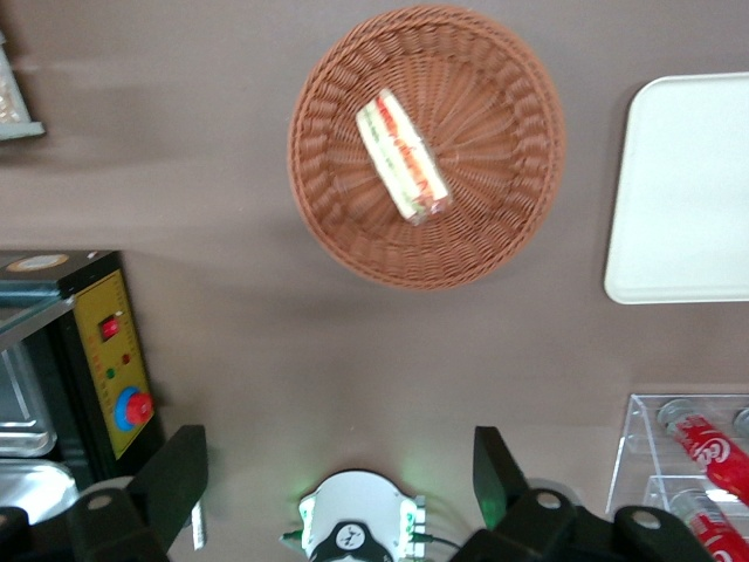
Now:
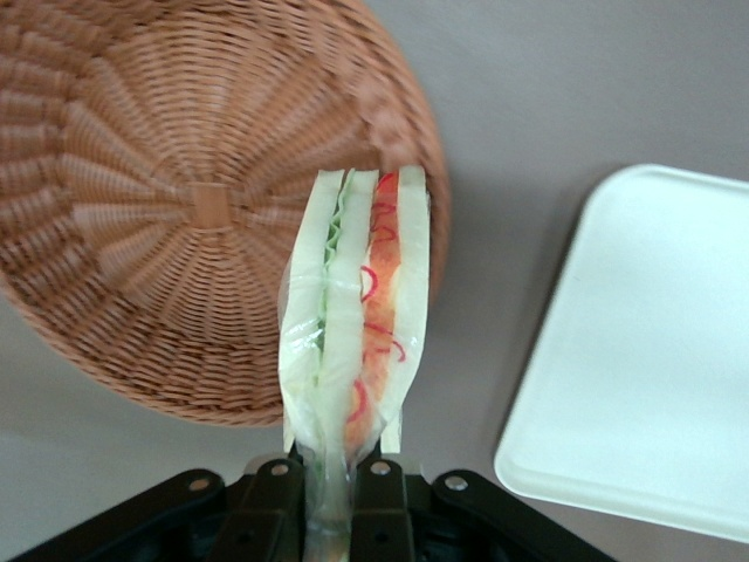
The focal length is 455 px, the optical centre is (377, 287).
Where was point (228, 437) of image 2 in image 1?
[430, 316]
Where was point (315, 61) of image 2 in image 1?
[470, 65]
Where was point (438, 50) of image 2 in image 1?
[532, 45]
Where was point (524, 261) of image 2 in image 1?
[600, 152]
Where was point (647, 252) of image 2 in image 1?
[671, 128]
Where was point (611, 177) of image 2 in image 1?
[641, 90]
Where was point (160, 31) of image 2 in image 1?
[386, 69]
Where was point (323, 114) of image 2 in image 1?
[477, 93]
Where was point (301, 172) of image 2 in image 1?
[469, 127]
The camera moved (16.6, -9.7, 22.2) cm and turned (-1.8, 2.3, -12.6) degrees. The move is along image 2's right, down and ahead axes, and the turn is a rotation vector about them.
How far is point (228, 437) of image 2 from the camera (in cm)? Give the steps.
In image 1: (430, 316)
Lens distortion: small
Corrected for the turn = (430, 316) rotated by (1.8, -2.3, 12.6) degrees = (406, 311)
Disparity in x = 406 - 228 = 178 px
Pixels from centre = 406 - 377 = 29 px
Depth = (focal length * move right - pixels from centre * move ahead) / disparity = (455 * 16.6 - 29 * 22.2) / 178 = (7553 - 643.8) / 178 = 6909.2 / 178 = 38.8 cm
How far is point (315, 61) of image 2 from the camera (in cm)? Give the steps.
In image 1: (470, 65)
Lens distortion: small
Corrected for the turn = (470, 65) rotated by (1.8, -2.3, 12.6) degrees = (500, 73)
Disparity in x = 500 - 315 = 185 px
Pixels from centre = 500 - 377 = 123 px
Depth = (focal length * move right - pixels from centre * move ahead) / disparity = (455 * 16.6 - 123 * 22.2) / 185 = (7553 - 2730.6) / 185 = 4822.4 / 185 = 26.1 cm
